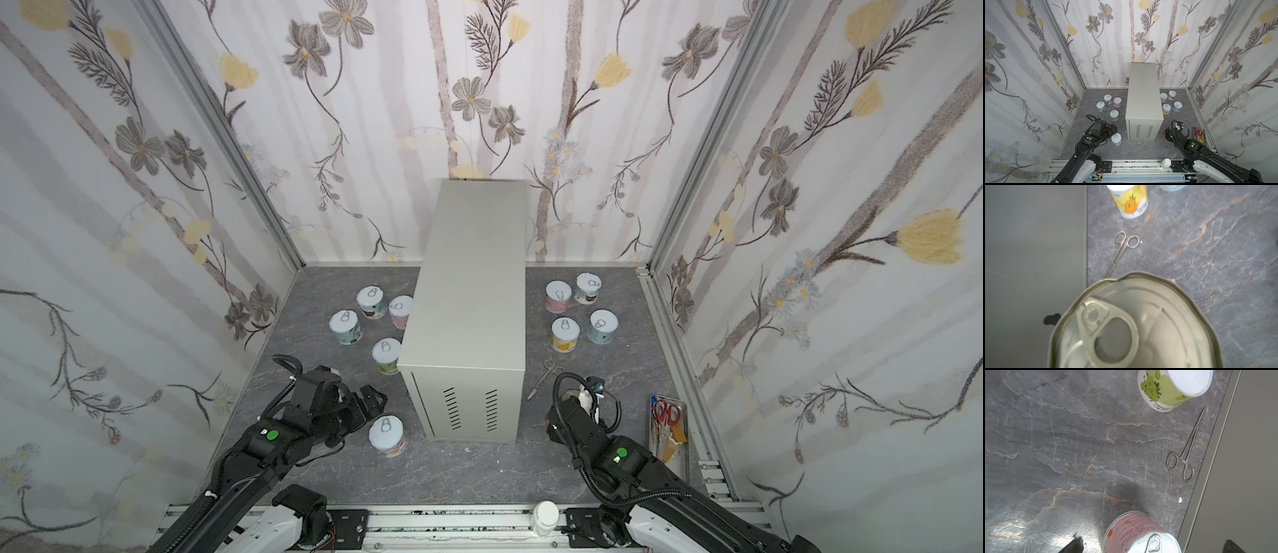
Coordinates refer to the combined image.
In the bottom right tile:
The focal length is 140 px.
Measured from the camera, the spot at (1104, 471) is 18 centimeters away.
Relative to the camera, the spot at (1161, 382) sits at a depth of 15 centimeters.
Measured from the camera, the spot at (1063, 473) is 17 centimeters away.
Seen from the camera, the spot at (1271, 409) lies at a depth of 17 centimeters.
The camera is separated from the spot at (1104, 524) by 18 centimeters.
